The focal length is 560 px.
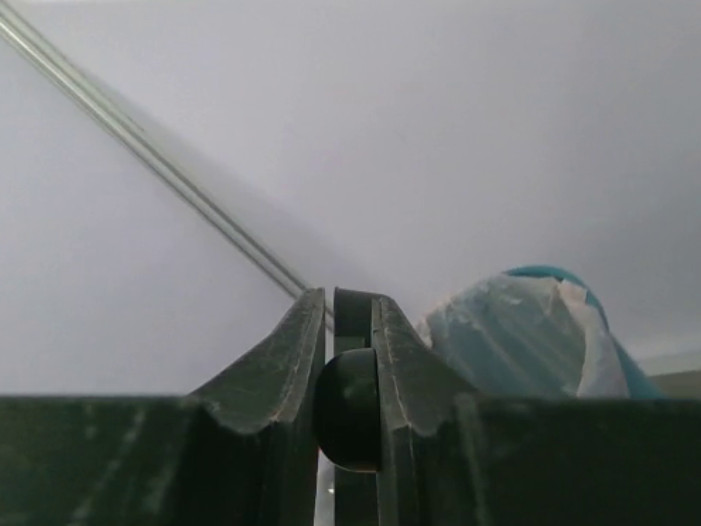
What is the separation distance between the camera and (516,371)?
0.459 metres

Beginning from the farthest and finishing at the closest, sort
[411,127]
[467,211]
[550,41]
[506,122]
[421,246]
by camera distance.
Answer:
[421,246], [467,211], [411,127], [506,122], [550,41]

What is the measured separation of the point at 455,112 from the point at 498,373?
0.254 metres

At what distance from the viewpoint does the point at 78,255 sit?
0.767m

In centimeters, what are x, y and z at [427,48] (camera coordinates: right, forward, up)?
(7.2, 50.5, 19.9)

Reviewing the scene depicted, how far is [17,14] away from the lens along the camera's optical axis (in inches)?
29.90

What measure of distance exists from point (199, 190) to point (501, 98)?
513 mm

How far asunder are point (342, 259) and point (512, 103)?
1.272 ft

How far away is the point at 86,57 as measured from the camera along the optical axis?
0.765 metres

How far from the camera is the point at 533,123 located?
1.666 feet

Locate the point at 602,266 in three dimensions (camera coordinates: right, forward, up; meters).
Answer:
(0.272, 0.591, -0.004)

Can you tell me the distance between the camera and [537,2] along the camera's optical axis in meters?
0.427

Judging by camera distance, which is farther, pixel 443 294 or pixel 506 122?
pixel 443 294

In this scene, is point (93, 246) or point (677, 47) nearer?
point (677, 47)

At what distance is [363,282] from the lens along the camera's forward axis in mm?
840

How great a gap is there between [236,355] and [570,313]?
599 mm

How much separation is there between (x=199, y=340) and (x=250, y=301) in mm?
101

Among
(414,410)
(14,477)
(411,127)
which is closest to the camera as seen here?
(14,477)

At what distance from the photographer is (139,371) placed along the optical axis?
77.6 cm

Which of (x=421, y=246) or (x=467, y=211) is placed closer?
(x=467, y=211)

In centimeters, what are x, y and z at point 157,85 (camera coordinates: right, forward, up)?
(-26.0, 73.6, 23.9)

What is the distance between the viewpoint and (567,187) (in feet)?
1.773

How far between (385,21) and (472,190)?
0.202 m
